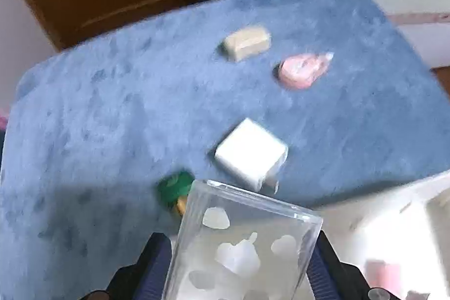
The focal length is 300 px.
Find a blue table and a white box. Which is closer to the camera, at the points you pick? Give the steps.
Blue table: at (117, 108), depth: about 38.3 cm
White box: at (252, 153), depth: about 30.2 cm
Comparison: 30.2 < 38.3
Closer: white box
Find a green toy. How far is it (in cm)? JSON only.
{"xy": [176, 188], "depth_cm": 28.7}
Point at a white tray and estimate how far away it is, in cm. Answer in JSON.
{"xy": [397, 221], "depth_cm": 28.1}
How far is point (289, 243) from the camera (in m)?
0.106
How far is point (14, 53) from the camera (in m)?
0.942
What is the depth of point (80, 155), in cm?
35.8
